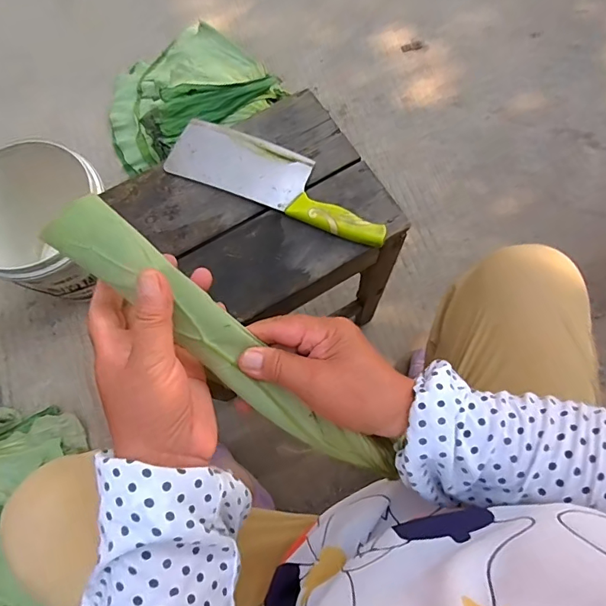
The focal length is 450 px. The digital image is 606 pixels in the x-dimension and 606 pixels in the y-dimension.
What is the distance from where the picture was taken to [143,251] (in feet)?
0.950

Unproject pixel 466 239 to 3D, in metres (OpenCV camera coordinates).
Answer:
(0.402, -0.156, 1.097)

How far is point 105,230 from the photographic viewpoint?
28.0cm

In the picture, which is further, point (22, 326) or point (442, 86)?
point (442, 86)

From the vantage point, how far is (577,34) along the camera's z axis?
1.309m

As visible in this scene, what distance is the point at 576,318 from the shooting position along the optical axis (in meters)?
0.455

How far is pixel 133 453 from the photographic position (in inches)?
10.49

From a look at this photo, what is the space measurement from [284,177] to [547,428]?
39.7 centimetres

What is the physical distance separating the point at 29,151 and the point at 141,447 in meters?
0.801

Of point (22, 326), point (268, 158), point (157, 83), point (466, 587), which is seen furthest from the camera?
point (157, 83)

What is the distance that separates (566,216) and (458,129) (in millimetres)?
395

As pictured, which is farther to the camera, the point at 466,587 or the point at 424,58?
the point at 424,58

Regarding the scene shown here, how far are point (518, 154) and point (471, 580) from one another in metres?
1.090

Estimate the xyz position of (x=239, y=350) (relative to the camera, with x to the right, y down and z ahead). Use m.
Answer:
(-0.047, 0.035, 0.332)

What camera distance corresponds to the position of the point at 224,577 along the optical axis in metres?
0.294

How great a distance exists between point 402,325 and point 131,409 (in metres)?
0.806

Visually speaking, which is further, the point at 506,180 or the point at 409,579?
the point at 506,180

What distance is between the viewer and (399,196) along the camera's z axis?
1124 mm

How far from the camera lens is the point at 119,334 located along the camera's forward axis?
30.7cm

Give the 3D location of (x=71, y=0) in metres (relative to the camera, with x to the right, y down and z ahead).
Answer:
(-0.672, -0.878, 1.296)

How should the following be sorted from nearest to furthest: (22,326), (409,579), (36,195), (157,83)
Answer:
1. (409,579)
2. (36,195)
3. (22,326)
4. (157,83)

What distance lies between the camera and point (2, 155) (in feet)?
2.707

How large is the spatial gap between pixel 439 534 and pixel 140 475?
20.6cm
